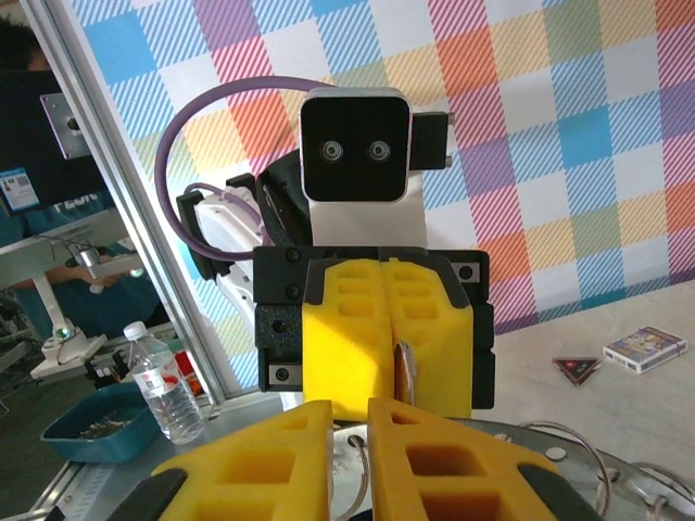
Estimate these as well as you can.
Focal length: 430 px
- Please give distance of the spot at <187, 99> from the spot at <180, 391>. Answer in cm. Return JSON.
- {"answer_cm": 48.9}
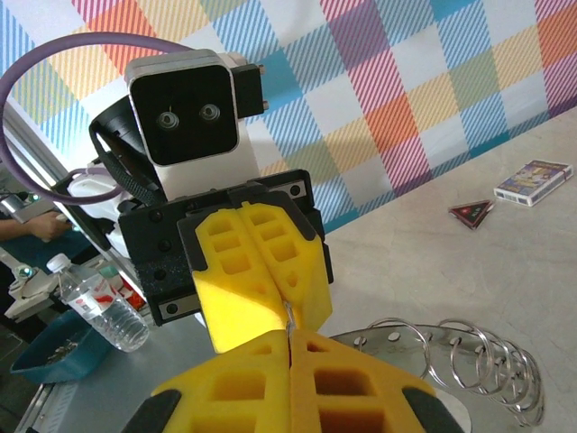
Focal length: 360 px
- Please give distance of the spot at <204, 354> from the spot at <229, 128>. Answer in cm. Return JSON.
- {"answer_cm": 50.7}
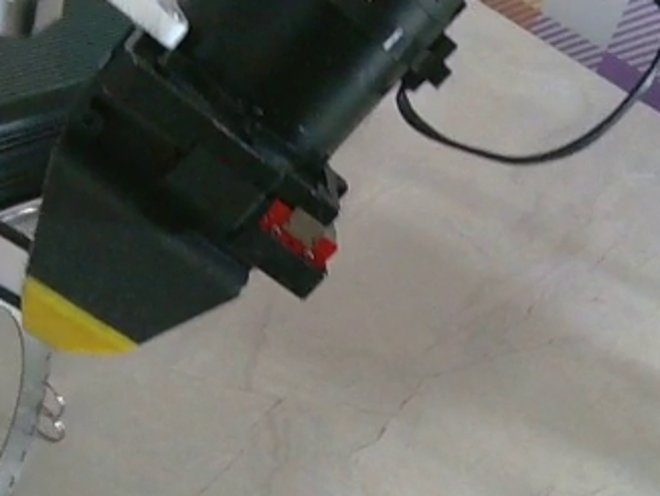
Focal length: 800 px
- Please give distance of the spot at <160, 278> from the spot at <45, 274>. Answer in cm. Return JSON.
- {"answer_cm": 3.0}
